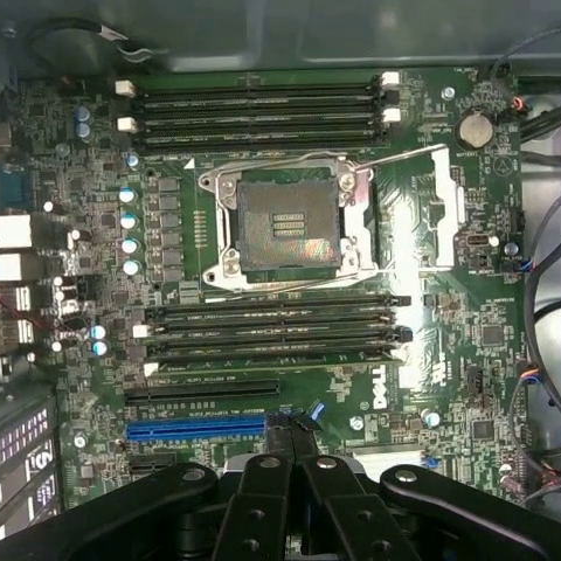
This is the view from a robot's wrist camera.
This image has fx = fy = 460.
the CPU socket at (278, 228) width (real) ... 8.5 centimeters
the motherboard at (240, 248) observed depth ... 26.8 centimeters
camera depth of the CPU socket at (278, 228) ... 26.9 centimeters
